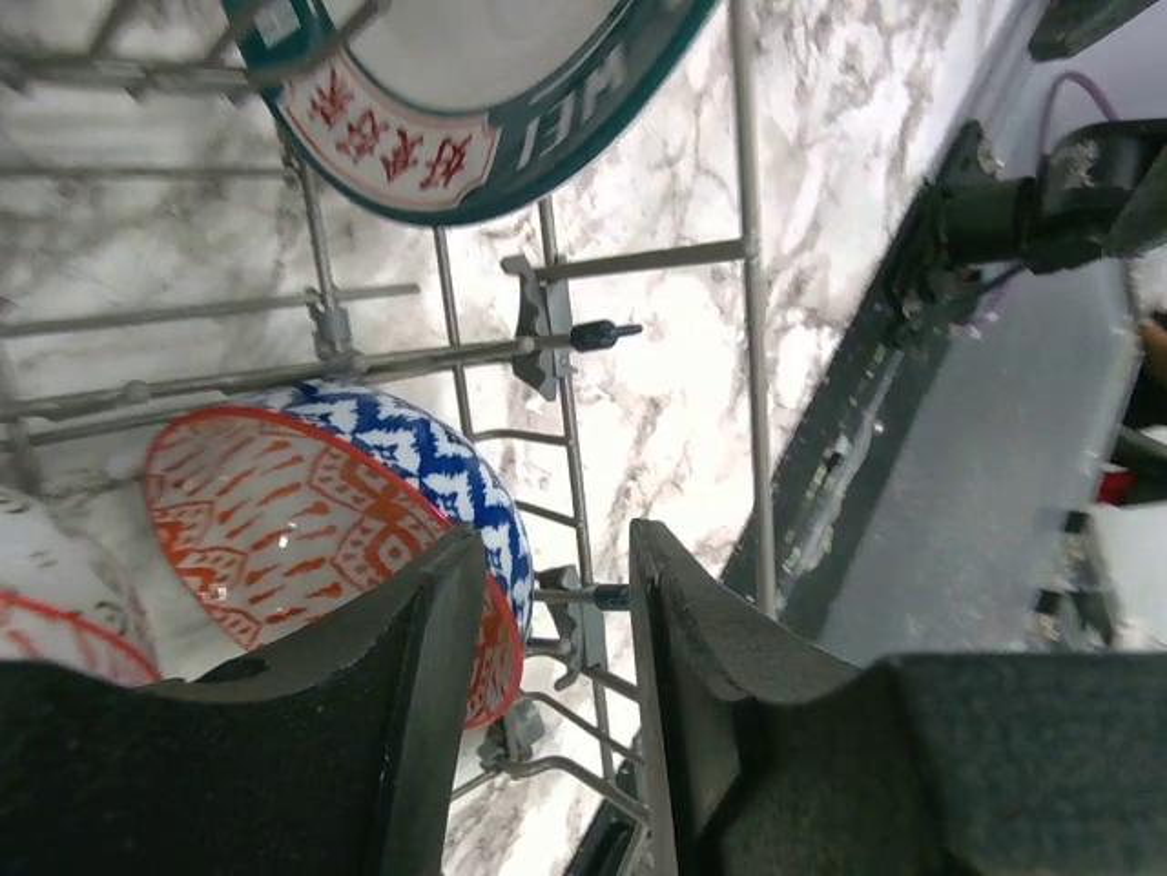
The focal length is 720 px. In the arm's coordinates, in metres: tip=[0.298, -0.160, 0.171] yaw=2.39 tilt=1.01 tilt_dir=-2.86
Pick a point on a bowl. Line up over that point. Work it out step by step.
Bowl: pixel (289, 497)
Where the gripper would land: (466, 516)
Offset right in the picture ≈ -0.019 m
Offset up in the picture ≈ -0.001 m
Picture right, in the arm's axes = (cos(yaw), sin(yaw)) = (cos(2.39), sin(2.39)) = (-0.731, 0.683)
Picture up, in the arm's axes = (-sin(yaw), cos(yaw)) = (-0.683, -0.731)
Move = offset right × picture right + offset up × picture up = -0.019 × (-0.731, 0.683) + (-0.001) × (-0.683, -0.731) = (0.015, -0.012) m
Target = tip + move = (0.298, -0.160) + (0.015, -0.012) = (0.313, -0.172) m
Distance to move = √(0.015² + (-0.012)²) = 0.019 m
Lined up to begin with (within 0.02 m)? 0.019 < 0.02, so yes
